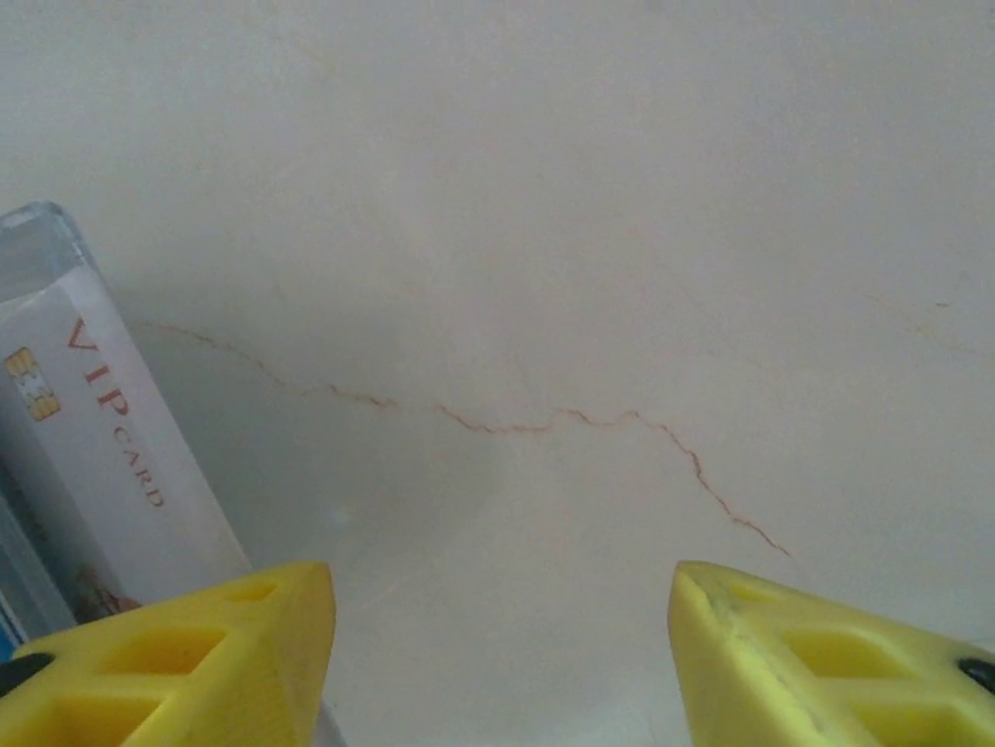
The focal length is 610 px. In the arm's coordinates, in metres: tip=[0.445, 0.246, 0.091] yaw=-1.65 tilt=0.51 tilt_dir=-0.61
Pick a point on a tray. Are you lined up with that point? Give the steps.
Tray: pixel (39, 235)
Spot straight below the gripper: (428, 490)
Error right in the picture ~ -0.065 m
Error up in the picture ~ 0.053 m
Picture right, in the arm's axes = (cos(yaw), sin(yaw)) = (cos(-1.65), sin(-1.65)) = (-0.079, -0.997)
Picture up, in the arm's axes = (-sin(yaw), cos(yaw)) = (0.997, -0.079)
Move = error right * picture right + error up * picture up = -0.065 * (-0.079, -0.997) + 0.053 * (0.997, -0.079) = (0.058, 0.061) m
Target = tip + move = (0.445, 0.246) + (0.058, 0.061) = (0.503, 0.307) m
Length of the move = sqrt(0.058**2 + 0.061**2) = 0.084 m
Lined up (within 0.02 m)? 0.084 >= 0.02, so no
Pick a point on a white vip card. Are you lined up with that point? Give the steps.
White vip card: pixel (117, 452)
Spot straight below the gripper: (428, 490)
Error right in the picture ~ -0.058 m
Error up in the picture ~ 0.021 m
Picture right, in the arm's axes = (cos(yaw), sin(yaw)) = (cos(-1.65), sin(-1.65)) = (-0.079, -0.997)
Picture up, in the arm's axes = (-sin(yaw), cos(yaw)) = (0.997, -0.079)
Move = error right * picture right + error up * picture up = -0.058 * (-0.079, -0.997) + 0.021 * (0.997, -0.079) = (0.026, 0.056) m
Target = tip + move = (0.445, 0.246) + (0.026, 0.056) = (0.471, 0.302) m
Length of the move = sqrt(0.026**2 + 0.056**2) = 0.062 m
Lined up (within 0.02 m)? 0.062 >= 0.02, so no
